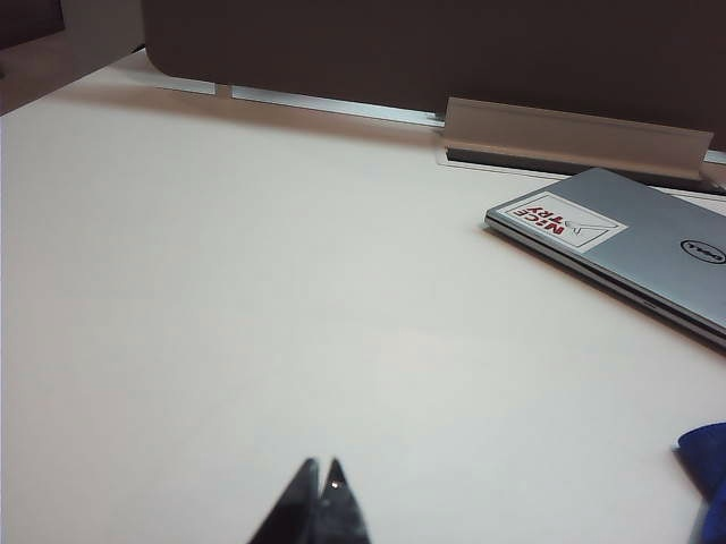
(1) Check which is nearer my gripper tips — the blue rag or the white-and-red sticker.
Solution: blue rag
